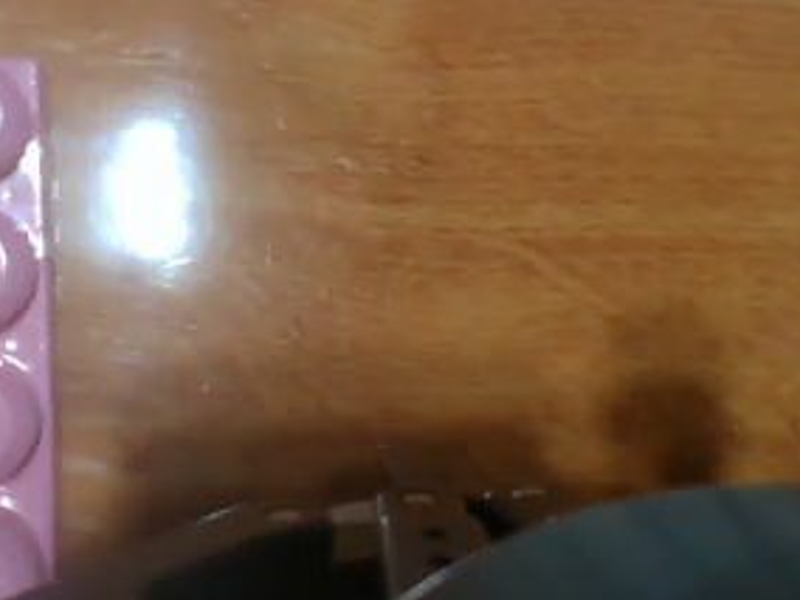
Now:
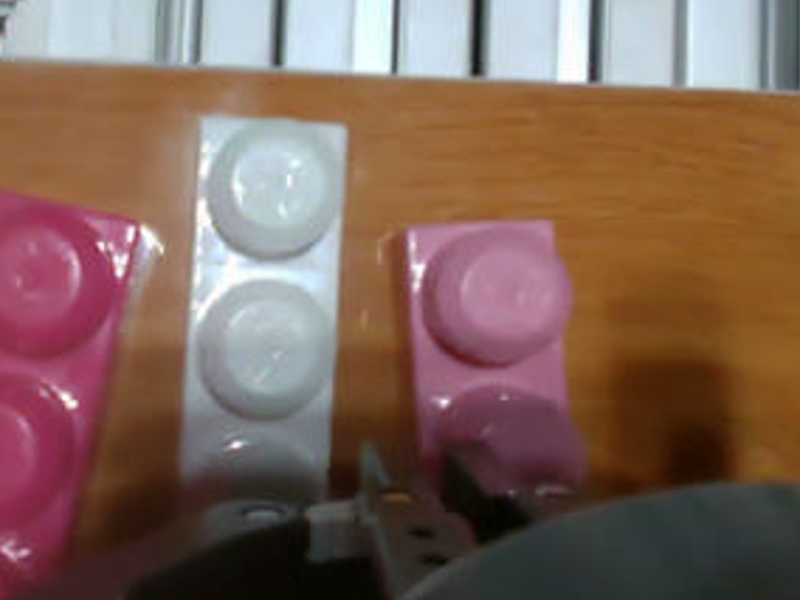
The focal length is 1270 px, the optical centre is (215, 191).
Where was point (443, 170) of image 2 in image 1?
out of view
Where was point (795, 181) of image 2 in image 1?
[296, 34]
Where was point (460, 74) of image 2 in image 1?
out of view
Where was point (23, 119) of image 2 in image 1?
out of view
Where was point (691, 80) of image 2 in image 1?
out of view
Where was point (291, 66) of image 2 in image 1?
out of view
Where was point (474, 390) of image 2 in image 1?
out of view
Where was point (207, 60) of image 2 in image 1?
out of view
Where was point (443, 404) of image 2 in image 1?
out of view
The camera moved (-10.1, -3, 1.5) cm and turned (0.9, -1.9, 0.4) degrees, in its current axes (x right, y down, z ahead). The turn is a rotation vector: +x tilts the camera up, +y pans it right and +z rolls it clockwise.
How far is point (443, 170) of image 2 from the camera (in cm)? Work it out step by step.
Same point in image 1: out of view, so can't triangulate
Estimated depth ≈ 28.4 cm
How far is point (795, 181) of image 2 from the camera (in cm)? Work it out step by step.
Same point in image 1: (296, 34)
Lens distortion: small
Without the rotation = (296, 34) rotated by (-0.9, 1.9, -0.4) degrees = (337, 53)
Disparity in x = 337 − 795 = -458 px
Pixels from centre = 337 − 215 = 122 px
Depth = (focal length × move right − pixels from centre × move ahead) / disparity = (1270 × (-10.1) − 122 × 1.5) / (-458) = (-12827 − 183) / (-458) = -13010 / (-458) = 28.4 cm
